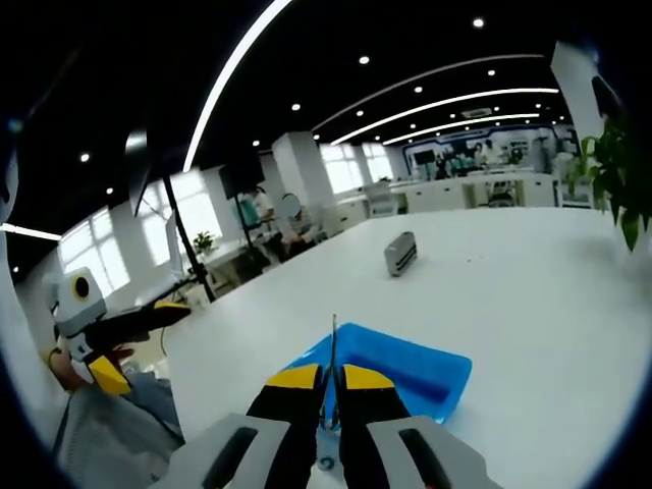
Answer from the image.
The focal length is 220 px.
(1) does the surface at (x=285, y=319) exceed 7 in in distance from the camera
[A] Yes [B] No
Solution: A
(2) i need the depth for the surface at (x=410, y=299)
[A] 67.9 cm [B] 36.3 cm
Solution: B
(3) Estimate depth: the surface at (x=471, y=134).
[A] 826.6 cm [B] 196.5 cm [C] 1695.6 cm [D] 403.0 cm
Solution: D
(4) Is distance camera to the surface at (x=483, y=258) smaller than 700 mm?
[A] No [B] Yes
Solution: B
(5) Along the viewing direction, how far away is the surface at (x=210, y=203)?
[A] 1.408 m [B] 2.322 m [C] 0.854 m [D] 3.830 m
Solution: D
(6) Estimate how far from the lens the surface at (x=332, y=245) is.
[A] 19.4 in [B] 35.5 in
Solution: B
